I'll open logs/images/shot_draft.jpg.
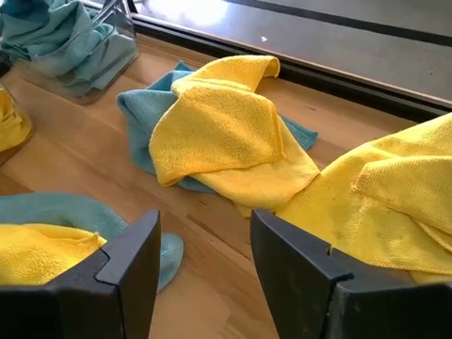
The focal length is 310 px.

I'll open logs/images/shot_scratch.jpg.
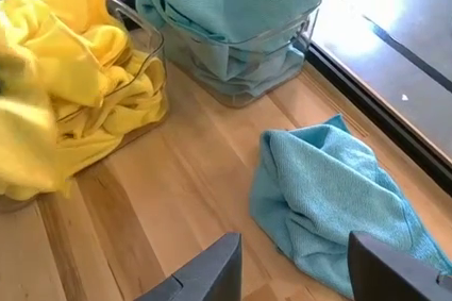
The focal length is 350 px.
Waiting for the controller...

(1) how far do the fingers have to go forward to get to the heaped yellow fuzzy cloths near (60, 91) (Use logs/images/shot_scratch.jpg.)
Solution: 24.4 cm
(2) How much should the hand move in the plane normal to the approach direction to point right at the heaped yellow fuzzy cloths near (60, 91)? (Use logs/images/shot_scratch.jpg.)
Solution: 21.1 cm left and 2.5 cm up
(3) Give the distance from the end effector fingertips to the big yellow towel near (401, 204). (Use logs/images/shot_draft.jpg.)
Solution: 25.2 cm
